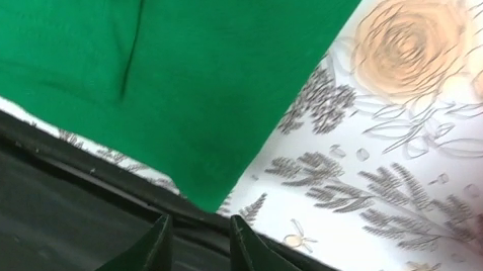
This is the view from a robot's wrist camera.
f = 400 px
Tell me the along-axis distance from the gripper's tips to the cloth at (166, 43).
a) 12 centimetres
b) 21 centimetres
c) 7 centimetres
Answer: c
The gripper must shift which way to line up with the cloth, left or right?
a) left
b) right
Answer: a
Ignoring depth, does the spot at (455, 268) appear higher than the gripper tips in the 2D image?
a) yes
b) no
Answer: b
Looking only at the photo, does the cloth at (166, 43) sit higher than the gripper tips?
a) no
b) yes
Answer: b
